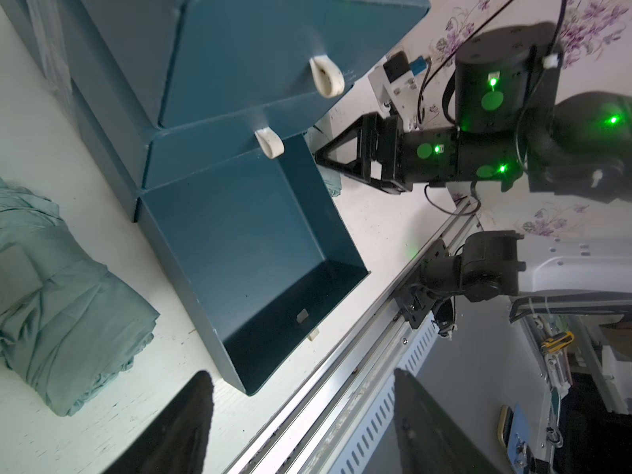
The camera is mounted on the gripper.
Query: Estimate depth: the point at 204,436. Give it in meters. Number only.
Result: 0.078
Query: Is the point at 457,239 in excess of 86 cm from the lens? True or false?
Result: False
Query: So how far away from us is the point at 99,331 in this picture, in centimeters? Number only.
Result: 17.3
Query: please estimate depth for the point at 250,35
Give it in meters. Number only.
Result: 0.102
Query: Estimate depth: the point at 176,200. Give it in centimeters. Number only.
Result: 26.8
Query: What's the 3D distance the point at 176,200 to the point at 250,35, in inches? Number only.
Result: 8.1
